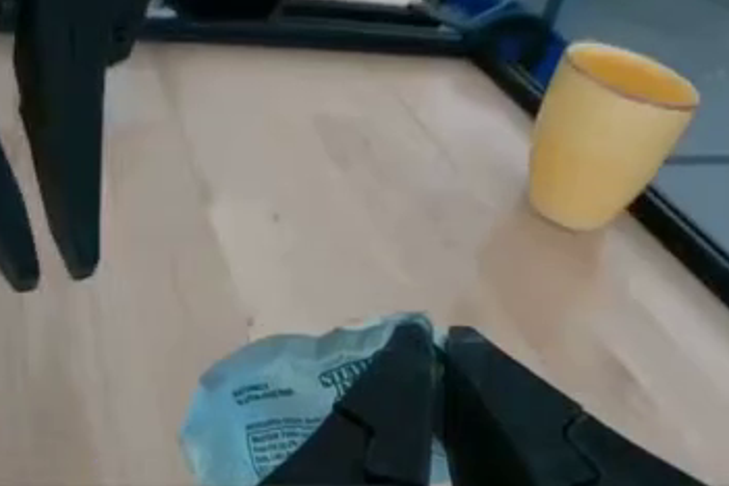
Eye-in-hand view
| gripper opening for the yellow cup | 8.1 cm |
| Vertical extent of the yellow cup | 10.3 cm |
